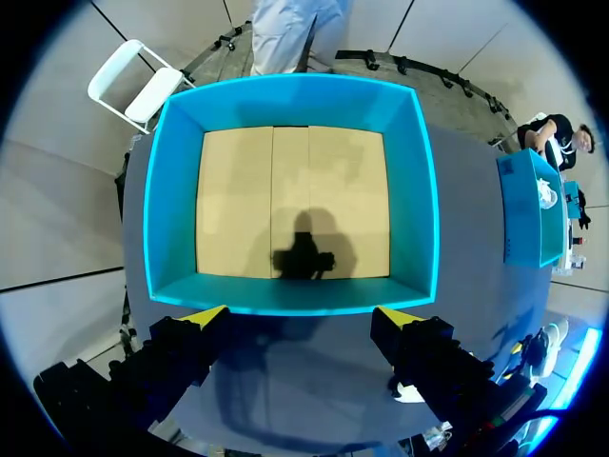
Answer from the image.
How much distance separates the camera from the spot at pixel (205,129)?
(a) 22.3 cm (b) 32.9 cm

b

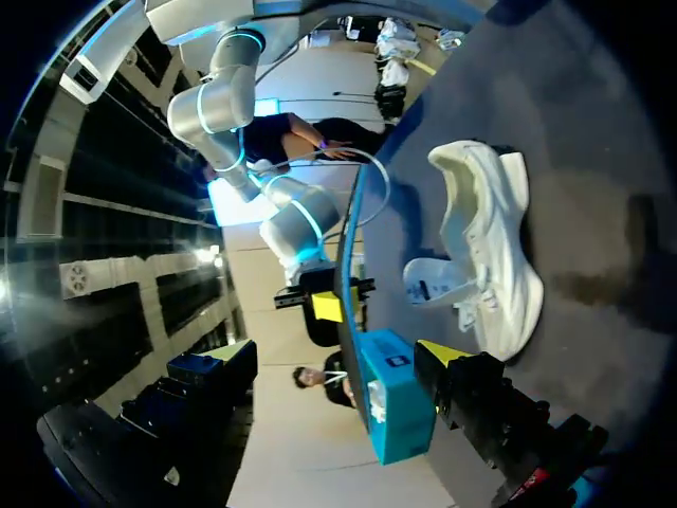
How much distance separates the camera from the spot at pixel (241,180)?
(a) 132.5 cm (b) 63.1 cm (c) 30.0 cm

b

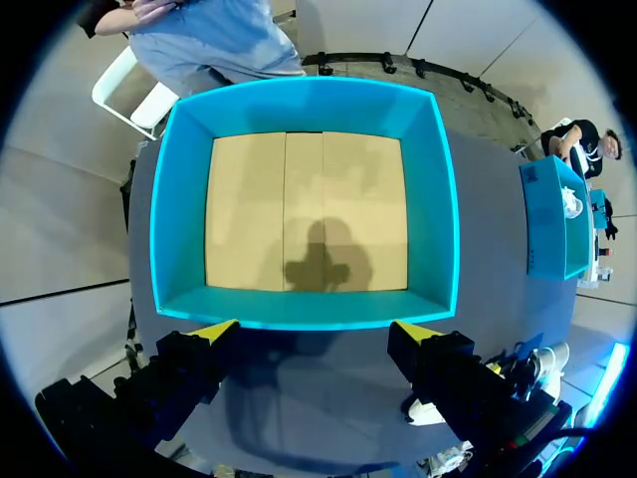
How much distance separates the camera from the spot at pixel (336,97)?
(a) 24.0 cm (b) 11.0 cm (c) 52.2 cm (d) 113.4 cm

a

